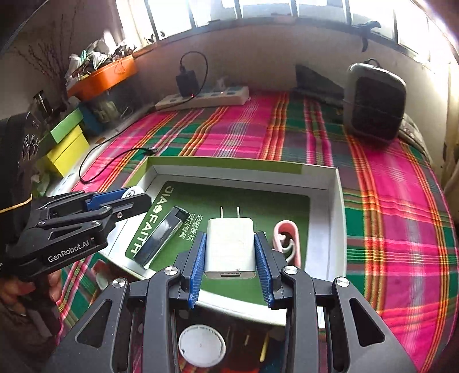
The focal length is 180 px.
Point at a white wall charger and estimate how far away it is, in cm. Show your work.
Location: (230, 244)
Endpoints: (206, 243), (254, 243)
Size in the image = 254 - 206 = 48 px
Actual size ≈ 3.1 cm
Depth = focal length × actual size / size in the image = 180 × 3.1 / 48 = 11.6 cm
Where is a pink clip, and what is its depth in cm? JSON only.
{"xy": [287, 241], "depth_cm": 14.3}
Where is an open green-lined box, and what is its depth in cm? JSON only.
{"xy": [336, 201], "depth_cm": 14.6}
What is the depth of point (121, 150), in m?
0.342
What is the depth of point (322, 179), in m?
0.170
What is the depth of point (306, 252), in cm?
14.4
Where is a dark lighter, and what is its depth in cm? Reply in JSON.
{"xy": [161, 238], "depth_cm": 17.1}
